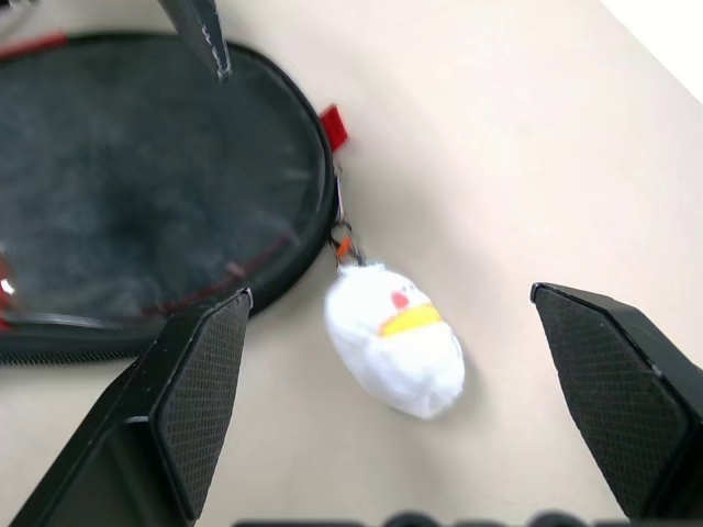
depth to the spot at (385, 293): 7.1 inches
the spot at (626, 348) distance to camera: 2.7 inches
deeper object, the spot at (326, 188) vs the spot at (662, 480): The spot at (326, 188)
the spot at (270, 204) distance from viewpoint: 8.2 inches
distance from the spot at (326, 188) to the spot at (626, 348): 6.5 inches
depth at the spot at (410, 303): 7.1 inches
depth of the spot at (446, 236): 9.3 inches
